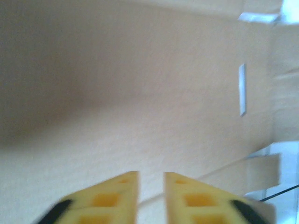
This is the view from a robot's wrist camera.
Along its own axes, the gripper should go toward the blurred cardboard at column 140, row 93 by 0.008 meters left and 0.021 meters up.
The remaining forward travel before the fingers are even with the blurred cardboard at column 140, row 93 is 0.068 meters.
